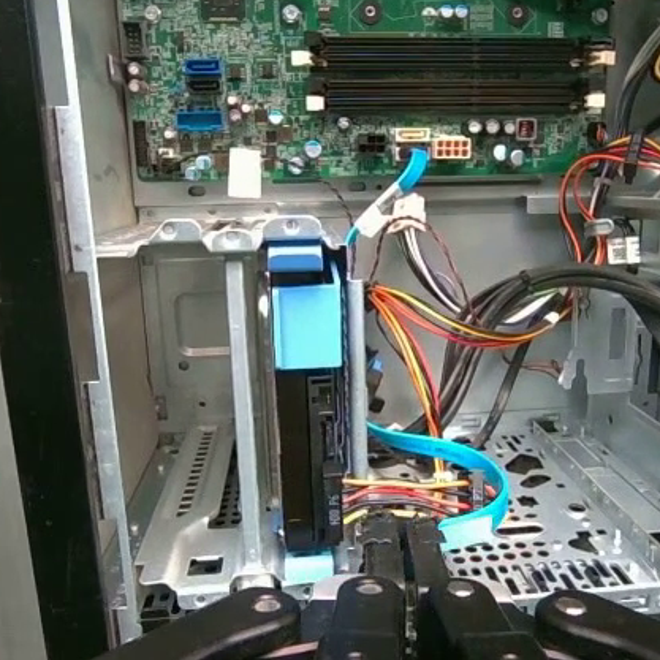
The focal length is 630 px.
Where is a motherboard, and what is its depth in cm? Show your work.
Pixel: (330, 51)
Opposite edges: (122, 59), (608, 59)
Apparent span = 608 - 122 = 486 px
Actual span ~ 23.9 cm
Depth = focal length * actual span / apparent span = 630 * 23.9 / 486 = 31.0 cm
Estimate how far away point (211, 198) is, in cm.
33.0
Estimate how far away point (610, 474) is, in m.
0.318
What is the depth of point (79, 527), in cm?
18.5
